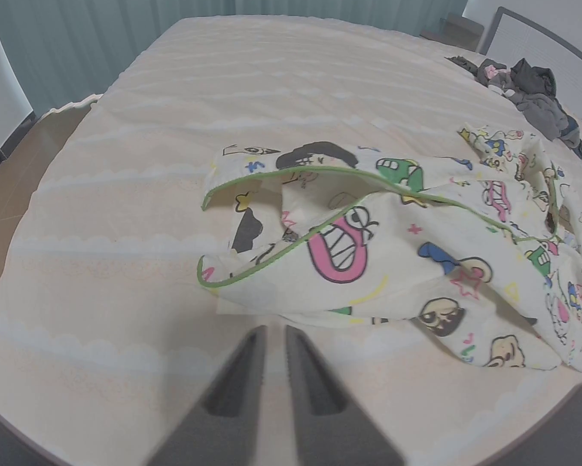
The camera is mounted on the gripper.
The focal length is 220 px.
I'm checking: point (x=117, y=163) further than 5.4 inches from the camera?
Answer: Yes
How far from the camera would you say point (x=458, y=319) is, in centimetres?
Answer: 11.3
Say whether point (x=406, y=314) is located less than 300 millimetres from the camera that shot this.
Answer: Yes
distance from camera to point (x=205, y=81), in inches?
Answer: 11.4
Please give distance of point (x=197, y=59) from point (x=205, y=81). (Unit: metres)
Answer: 0.141
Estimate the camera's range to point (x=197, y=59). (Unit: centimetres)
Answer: 35.1
